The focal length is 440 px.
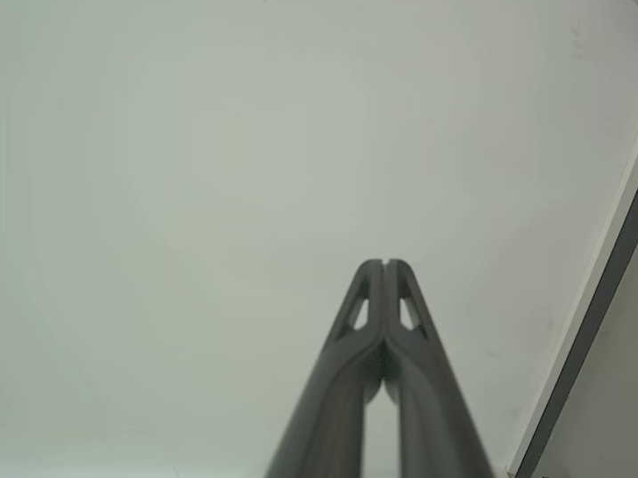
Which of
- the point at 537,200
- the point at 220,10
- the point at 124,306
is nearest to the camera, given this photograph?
the point at 220,10

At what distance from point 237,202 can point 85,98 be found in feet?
0.764

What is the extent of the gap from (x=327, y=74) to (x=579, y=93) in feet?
1.150

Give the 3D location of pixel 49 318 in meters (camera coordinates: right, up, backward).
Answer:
(-0.465, -0.139, -0.819)

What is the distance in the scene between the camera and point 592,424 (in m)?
0.756

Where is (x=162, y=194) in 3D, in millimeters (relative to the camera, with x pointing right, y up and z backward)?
(-230, 66, -684)

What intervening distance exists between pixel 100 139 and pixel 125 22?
16.5 cm

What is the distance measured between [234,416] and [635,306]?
2.624 feet

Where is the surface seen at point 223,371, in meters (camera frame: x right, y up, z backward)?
(-0.181, -0.255, -0.861)

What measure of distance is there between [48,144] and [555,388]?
98.4 centimetres

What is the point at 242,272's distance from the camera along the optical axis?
745 millimetres

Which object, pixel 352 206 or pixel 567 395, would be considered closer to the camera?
pixel 352 206

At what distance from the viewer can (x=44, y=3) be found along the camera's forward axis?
0.565 metres

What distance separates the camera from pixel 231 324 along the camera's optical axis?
80.3cm

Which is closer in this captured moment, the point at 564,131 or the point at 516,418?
the point at 564,131

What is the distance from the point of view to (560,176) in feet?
2.024

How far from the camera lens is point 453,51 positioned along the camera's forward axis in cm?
54.6

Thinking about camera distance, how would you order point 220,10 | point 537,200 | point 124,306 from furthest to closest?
point 124,306 > point 537,200 > point 220,10

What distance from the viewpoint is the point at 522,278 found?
71.2 centimetres

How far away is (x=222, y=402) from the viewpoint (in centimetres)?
90.7

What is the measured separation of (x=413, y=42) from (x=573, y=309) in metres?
0.552

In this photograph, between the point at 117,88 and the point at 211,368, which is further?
the point at 211,368

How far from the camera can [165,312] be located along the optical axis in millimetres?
798
